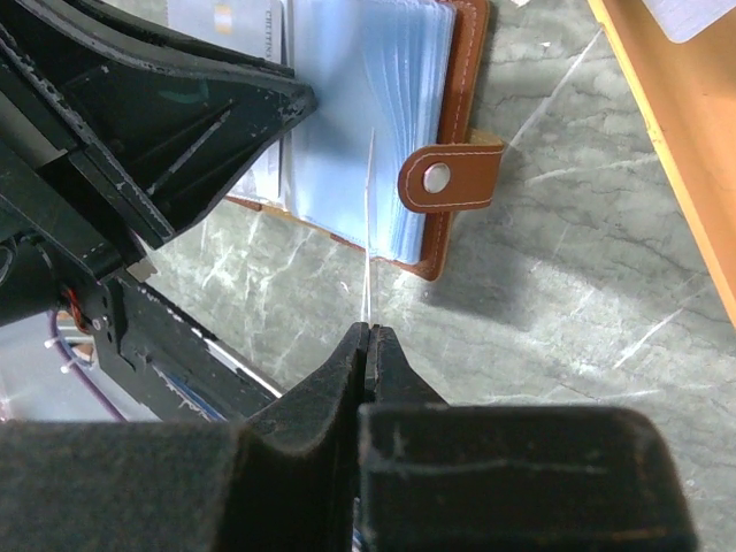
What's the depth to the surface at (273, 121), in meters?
0.197 m.

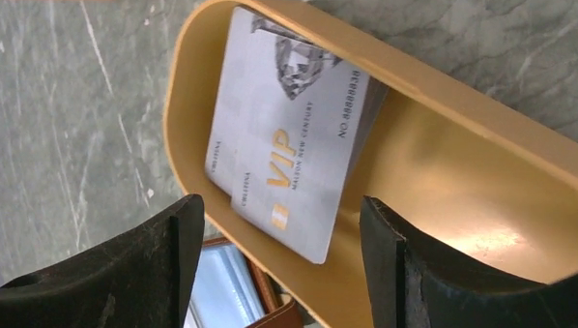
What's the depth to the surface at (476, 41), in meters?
0.146 m.

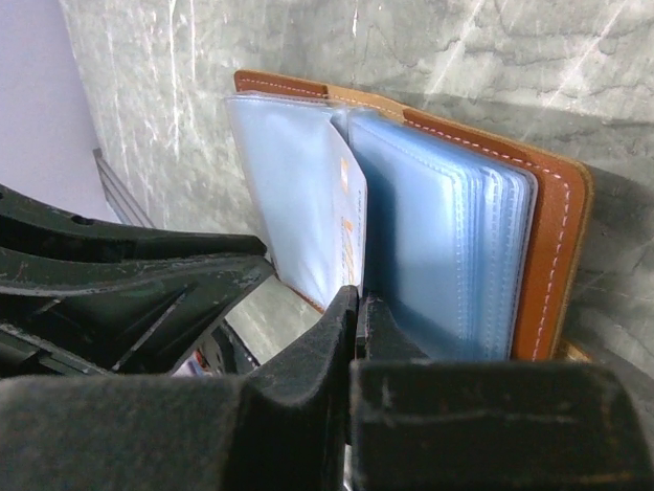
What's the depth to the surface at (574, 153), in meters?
0.091 m.

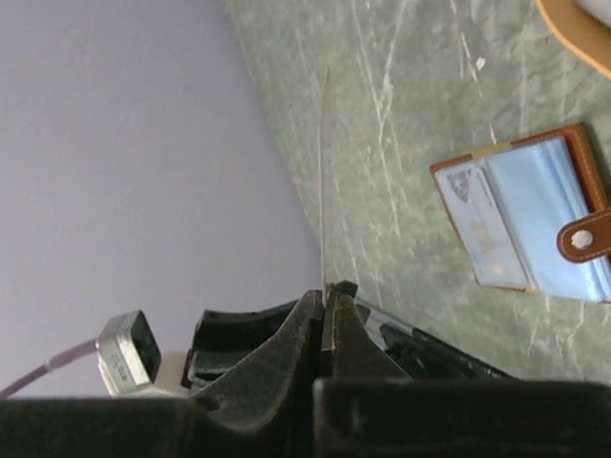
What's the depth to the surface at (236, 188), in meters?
0.813 m.

